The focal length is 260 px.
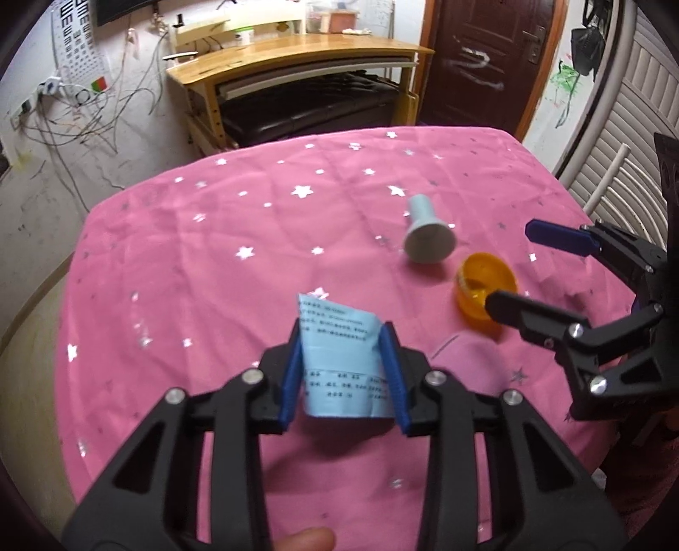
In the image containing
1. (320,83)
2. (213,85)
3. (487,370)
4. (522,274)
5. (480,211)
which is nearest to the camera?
(487,370)

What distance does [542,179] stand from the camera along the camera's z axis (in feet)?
0.818

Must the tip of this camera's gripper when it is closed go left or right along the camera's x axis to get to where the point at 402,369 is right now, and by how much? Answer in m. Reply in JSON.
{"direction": "right", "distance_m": 0.020}

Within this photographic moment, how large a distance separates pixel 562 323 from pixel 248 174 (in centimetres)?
24.5

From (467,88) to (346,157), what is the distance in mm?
1756

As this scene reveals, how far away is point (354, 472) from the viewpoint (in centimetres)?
9.6

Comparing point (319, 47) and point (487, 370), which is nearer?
point (487, 370)

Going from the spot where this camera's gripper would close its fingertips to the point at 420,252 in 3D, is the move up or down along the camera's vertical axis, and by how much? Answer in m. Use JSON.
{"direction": "up", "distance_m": 0.044}

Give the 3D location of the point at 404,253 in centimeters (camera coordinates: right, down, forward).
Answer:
(4.0, -0.9, 16.9)

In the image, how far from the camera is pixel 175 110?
0.940 metres

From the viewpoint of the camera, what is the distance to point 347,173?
8.42 inches

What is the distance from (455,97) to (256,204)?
6.211 feet

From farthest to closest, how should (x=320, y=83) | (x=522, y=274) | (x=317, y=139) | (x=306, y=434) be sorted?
(x=320, y=83)
(x=317, y=139)
(x=522, y=274)
(x=306, y=434)

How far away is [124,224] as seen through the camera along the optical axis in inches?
6.85

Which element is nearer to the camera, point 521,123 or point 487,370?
point 487,370

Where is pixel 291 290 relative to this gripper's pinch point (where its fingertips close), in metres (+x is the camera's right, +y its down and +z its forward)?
(-0.030, -0.022, 0.021)

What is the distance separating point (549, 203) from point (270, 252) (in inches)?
11.59

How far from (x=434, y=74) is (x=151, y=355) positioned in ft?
6.899

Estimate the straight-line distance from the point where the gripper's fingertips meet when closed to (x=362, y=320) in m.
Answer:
0.018

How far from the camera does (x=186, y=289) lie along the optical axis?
0.146 m

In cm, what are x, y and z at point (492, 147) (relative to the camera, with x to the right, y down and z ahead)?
(19.3, -15.6, 27.4)

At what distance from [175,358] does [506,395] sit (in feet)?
0.522

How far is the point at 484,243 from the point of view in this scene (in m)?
0.180

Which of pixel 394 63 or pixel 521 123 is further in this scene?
pixel 521 123

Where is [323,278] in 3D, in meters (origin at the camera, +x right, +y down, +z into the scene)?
(-0.012, 0.006, 0.157)

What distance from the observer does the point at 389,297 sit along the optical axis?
15.1 cm

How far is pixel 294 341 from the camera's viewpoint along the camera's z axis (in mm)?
98
